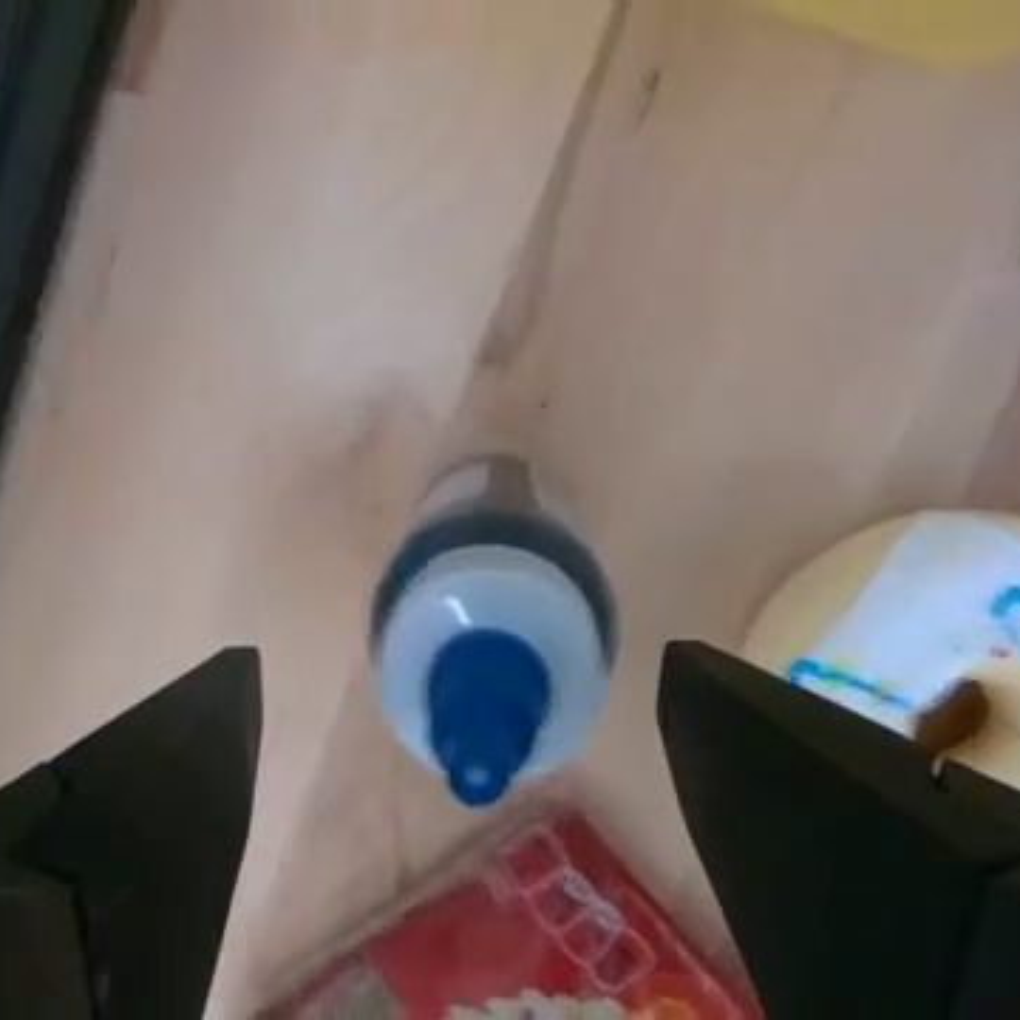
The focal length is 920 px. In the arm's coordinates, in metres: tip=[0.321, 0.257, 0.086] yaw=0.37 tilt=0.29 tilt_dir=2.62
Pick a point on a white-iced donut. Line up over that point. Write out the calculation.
White-iced donut: pixel (995, 675)
Where the gripper would land: (473, 677)
Gap right in the picture: about 0.090 m
Gap up in the picture: about -0.019 m
Picture right, in the arm's axes = (cos(yaw), sin(yaw)) = (cos(0.37), sin(0.37)) = (0.932, 0.362)
Picture up, in the arm's axes = (-sin(yaw), cos(yaw)) = (-0.362, 0.932)
Move = gap right * picture right + gap up * picture up = 0.090 * (0.932, 0.362) + (-0.019) * (-0.362, 0.932) = (0.091, 0.015) m
Target = tip + move = (0.321, 0.257) + (0.091, 0.015) = (0.412, 0.272) m
Length of the move = sqrt(0.091^2 + 0.015^2) = 0.092 m
Lined up to begin with (within 0.02 m)? 0.092 >= 0.02, so no
